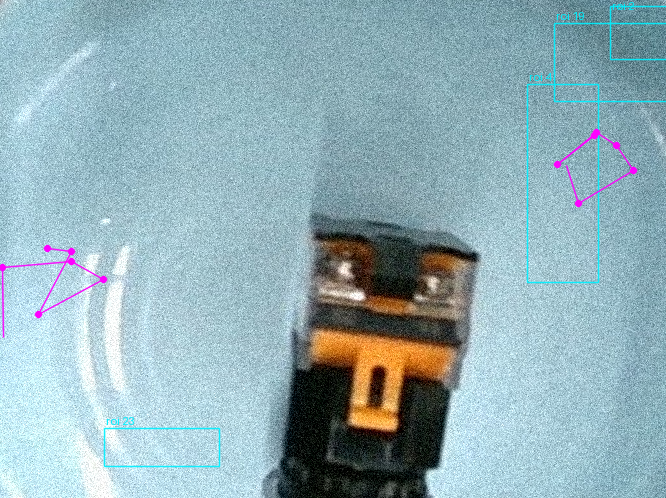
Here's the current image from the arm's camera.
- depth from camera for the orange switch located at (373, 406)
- 17.9 centimeters
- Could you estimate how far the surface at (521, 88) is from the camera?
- 19.5 centimeters
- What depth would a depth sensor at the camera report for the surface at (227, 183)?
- 19.6 centimeters
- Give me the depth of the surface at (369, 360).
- 17.6 centimeters
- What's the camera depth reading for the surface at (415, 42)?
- 19.1 centimeters
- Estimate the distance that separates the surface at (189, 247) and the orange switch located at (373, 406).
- 5.0 centimeters
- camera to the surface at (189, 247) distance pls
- 19.9 centimeters
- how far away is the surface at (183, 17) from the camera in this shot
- 18.5 centimeters
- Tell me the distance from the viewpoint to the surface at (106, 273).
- 19.9 centimeters
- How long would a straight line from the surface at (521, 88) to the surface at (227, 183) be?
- 5.9 centimeters
